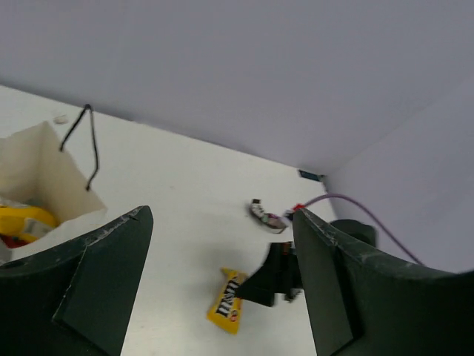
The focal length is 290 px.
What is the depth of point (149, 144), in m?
0.691
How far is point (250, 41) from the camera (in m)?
0.586
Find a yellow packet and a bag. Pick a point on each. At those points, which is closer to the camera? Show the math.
Yellow packet: at (224, 313), depth: about 54.8 cm
Bag: at (40, 173), depth: about 39.3 cm
Compare the depths: 39.3 < 54.8
Closer to the camera: bag
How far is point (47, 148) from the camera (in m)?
0.349
